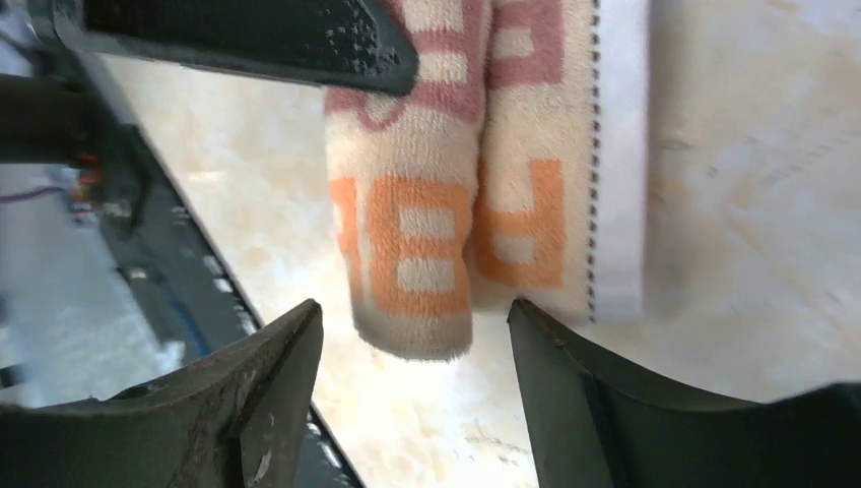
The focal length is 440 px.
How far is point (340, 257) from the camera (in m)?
0.218
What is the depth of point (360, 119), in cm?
12.4
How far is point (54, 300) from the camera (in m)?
0.467
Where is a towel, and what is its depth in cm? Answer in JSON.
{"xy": [470, 187], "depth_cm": 13.3}
